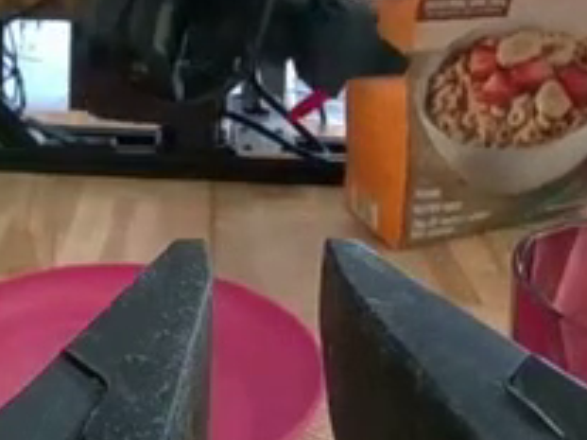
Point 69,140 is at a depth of 75.0 cm.
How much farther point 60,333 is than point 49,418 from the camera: 41.9 cm.
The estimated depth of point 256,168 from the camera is 75.4 cm.
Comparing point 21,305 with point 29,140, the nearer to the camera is point 21,305.
